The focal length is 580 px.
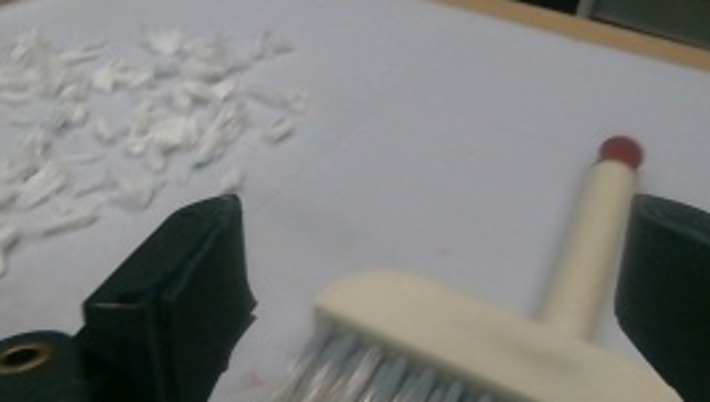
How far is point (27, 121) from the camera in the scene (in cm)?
31.8

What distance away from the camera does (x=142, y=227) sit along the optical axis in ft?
0.847

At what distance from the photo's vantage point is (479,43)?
1.369ft

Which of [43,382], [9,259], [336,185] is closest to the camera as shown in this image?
[43,382]

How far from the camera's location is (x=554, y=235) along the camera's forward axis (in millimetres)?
263

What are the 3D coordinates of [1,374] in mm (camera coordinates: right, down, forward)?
(-38, 18, 63)

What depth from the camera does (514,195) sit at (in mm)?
284

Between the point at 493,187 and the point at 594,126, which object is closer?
the point at 493,187

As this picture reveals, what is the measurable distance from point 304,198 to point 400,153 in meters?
0.062

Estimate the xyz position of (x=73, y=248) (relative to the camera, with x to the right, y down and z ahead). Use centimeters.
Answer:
(-11.7, 2.0, 24.7)

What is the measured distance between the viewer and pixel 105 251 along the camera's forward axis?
246 millimetres

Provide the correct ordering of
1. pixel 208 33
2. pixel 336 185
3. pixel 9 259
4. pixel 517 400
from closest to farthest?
1. pixel 517 400
2. pixel 9 259
3. pixel 336 185
4. pixel 208 33

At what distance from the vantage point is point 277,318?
22.2 centimetres

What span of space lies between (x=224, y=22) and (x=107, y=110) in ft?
0.435

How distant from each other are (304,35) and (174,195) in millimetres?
187

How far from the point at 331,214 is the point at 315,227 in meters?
0.012

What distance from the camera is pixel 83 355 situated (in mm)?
68

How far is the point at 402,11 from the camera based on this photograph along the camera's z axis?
1.497ft

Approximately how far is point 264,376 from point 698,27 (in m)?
1.683

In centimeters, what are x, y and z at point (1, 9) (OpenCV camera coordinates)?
(-25.2, -13.7, 42.9)

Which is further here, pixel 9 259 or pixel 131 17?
pixel 131 17

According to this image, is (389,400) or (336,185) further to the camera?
(336,185)

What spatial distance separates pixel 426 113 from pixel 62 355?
29.4 cm
